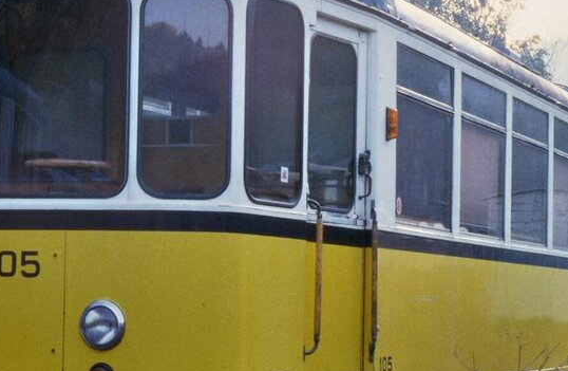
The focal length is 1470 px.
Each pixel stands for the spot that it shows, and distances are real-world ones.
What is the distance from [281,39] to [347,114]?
843 mm

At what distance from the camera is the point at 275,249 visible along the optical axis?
7004 millimetres

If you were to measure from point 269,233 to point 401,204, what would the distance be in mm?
1667

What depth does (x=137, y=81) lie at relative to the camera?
6790mm

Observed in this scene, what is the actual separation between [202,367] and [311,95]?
1.59 m

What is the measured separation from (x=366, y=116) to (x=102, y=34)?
5.66ft

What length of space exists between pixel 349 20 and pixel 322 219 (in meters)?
1.12

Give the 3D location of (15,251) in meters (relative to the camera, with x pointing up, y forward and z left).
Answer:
(-0.31, 6.86, 1.27)

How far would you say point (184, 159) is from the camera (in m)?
6.84

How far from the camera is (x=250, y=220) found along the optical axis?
22.4 ft

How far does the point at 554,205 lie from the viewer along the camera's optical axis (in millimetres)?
11982

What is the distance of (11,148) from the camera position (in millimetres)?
6987

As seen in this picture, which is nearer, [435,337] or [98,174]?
[98,174]

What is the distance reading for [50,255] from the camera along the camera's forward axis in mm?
6807

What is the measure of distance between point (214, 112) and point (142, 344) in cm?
112

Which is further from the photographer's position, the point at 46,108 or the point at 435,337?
the point at 435,337

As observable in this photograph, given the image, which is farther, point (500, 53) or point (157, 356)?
point (500, 53)

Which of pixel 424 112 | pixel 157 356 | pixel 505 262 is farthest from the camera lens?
pixel 505 262

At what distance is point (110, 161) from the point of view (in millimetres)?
6824

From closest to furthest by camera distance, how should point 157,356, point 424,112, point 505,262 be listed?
point 157,356 → point 424,112 → point 505,262

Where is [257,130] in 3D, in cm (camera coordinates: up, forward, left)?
(26, 700, 13)

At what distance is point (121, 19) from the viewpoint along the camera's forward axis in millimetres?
6881

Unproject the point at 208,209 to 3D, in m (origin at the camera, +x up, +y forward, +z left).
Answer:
(-0.11, 6.72, 0.34)
